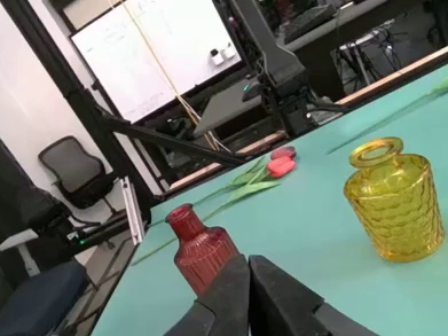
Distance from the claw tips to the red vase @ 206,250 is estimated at 9.1 in.
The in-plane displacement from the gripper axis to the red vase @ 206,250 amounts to 0.8 in left and 4.0 in down.
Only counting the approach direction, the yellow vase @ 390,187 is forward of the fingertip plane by 7.3 in.
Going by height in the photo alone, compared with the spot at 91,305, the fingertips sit higher.
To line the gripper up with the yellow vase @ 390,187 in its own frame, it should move 5.0 in right and 1.4 in down.
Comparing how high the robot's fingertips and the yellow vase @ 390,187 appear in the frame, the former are lower.
